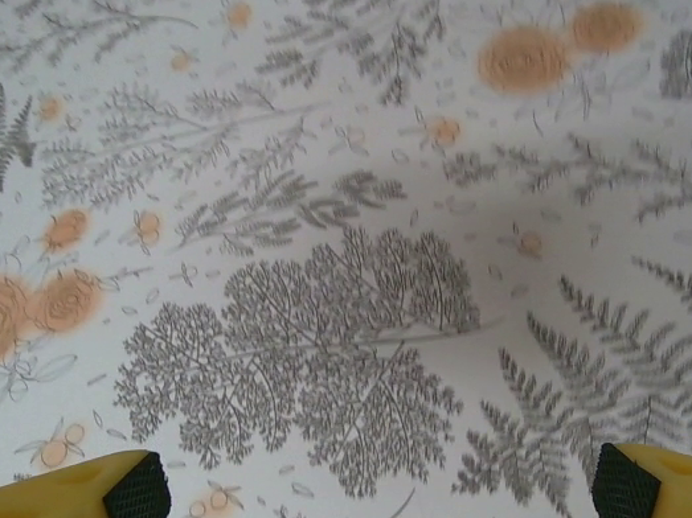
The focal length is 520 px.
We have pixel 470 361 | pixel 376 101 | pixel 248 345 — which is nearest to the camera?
pixel 470 361

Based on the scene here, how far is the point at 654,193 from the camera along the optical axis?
0.664 ft

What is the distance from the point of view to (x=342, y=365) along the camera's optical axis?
0.671 ft

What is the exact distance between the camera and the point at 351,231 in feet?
0.740

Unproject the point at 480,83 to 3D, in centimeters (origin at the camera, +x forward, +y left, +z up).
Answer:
(24.0, -6.3, 8.2)

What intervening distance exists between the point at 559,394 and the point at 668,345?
0.144 ft

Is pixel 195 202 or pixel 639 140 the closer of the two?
pixel 639 140

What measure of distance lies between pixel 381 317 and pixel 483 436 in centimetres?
6.0

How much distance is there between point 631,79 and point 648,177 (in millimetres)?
50

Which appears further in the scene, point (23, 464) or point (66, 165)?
point (66, 165)

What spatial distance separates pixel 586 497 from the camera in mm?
168

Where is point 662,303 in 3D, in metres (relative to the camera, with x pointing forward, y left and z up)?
(0.186, -0.119, -0.017)

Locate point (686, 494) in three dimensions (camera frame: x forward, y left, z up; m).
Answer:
(0.066, -0.046, -0.032)

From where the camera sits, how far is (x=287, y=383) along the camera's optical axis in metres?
0.207

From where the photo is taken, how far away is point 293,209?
236 millimetres

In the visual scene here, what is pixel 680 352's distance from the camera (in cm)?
17.8

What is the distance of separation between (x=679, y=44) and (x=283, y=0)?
0.654 ft

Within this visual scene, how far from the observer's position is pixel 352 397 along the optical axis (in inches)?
7.84

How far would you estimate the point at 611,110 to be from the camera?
0.220 meters

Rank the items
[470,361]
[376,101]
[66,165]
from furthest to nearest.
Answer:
[66,165] → [376,101] → [470,361]

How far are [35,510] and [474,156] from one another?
0.201 m

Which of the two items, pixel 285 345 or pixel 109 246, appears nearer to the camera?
pixel 285 345

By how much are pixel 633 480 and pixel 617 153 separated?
171mm
